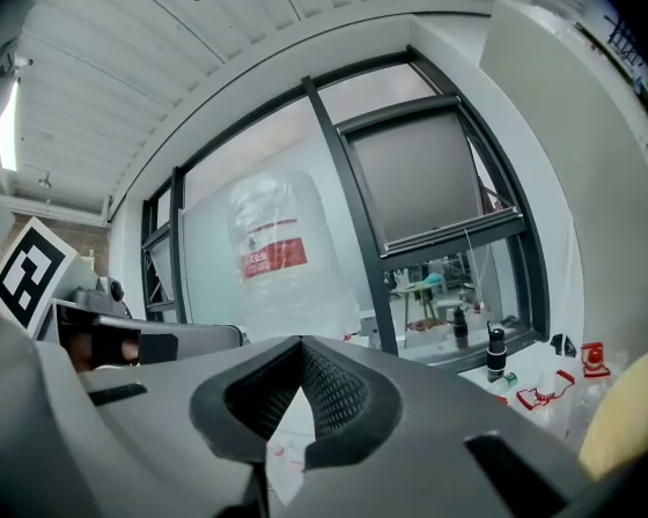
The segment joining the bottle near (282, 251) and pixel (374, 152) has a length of 0.96m.
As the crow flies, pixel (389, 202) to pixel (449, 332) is 0.89m.
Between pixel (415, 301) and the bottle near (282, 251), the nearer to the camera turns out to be the bottle near (282, 251).
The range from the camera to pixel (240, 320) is 1.16m.
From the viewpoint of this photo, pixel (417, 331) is 1.01m away.
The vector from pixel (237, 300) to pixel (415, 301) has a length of 1.21m.
